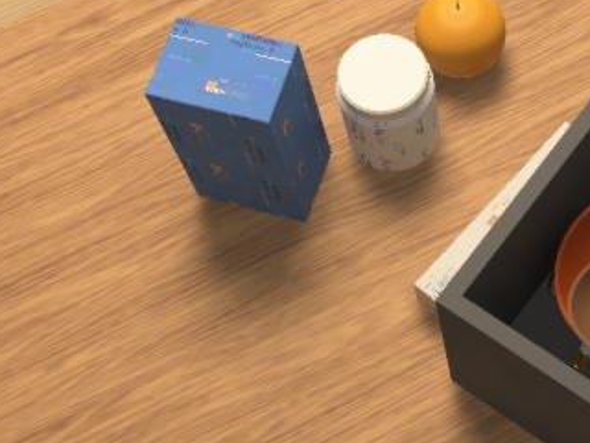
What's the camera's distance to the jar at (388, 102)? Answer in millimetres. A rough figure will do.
Around 1060 millimeters.
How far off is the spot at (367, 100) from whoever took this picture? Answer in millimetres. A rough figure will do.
Around 1064 millimeters.
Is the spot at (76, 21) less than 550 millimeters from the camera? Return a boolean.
False
